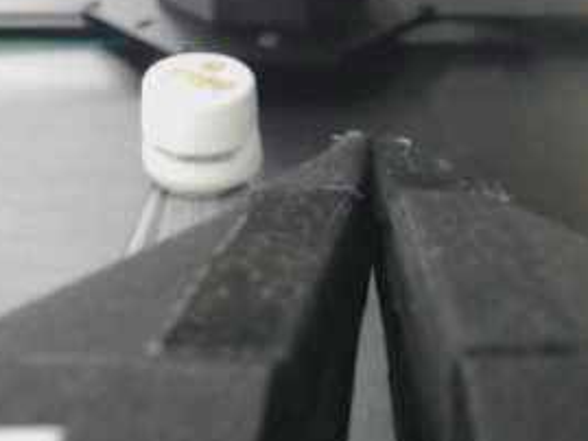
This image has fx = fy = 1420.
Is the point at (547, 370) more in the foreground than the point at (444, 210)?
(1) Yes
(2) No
(1) Yes
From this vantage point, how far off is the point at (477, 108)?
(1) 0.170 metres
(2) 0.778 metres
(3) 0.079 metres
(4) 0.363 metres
(2) 0.778 metres
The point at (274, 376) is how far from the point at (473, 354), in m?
0.013 metres.
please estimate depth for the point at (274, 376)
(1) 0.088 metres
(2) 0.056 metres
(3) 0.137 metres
(1) 0.088 metres
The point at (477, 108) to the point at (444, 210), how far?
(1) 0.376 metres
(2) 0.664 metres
(2) 0.664 metres
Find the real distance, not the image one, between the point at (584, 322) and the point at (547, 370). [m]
0.009 metres.
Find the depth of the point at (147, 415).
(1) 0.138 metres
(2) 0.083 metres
(2) 0.083 metres
